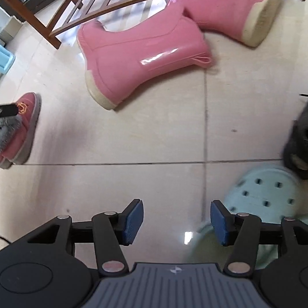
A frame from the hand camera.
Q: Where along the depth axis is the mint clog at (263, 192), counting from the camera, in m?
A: Roughly 0.206 meters.
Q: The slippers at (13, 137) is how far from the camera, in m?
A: Close to 0.407 meters.
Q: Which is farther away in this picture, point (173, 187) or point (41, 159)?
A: Farther: point (41, 159)
